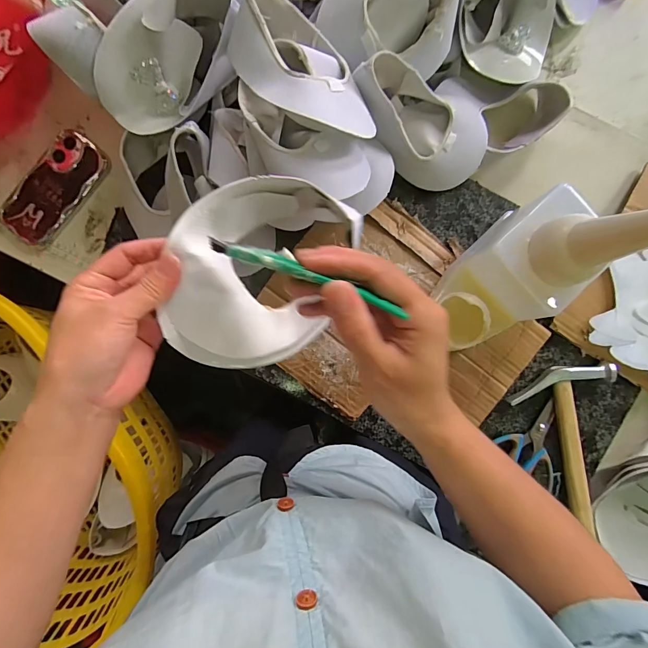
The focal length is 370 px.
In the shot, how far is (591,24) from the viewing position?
53.9 centimetres

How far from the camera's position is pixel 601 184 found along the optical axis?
523 mm

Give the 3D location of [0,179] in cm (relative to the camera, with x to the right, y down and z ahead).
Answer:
(-46.4, -20.8, 55.1)

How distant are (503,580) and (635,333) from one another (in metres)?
0.414

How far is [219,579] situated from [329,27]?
525 mm

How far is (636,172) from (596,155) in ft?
0.183

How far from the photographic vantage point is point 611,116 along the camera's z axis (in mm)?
527

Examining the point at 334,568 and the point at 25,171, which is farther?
the point at 25,171

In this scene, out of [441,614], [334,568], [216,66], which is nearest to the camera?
[441,614]

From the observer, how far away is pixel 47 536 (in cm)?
24.5

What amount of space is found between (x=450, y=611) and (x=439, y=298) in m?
0.341

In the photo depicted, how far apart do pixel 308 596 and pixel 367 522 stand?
0.199ft

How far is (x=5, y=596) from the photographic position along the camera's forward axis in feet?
0.758

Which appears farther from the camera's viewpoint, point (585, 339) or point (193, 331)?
point (585, 339)

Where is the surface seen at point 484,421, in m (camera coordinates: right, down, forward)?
(0.222, 0.134, 0.508)

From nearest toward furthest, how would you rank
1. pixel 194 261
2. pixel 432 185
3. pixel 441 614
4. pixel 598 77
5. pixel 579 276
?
pixel 441 614
pixel 194 261
pixel 579 276
pixel 432 185
pixel 598 77

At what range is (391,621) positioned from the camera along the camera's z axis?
200 millimetres

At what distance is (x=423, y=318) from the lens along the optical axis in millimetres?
216

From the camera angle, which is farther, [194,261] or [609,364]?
[609,364]

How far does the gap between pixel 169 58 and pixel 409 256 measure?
1.179 feet

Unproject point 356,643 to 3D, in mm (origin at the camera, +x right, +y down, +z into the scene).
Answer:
(17, 165, 190)

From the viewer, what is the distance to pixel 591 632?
228 millimetres

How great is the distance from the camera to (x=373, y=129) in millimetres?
418
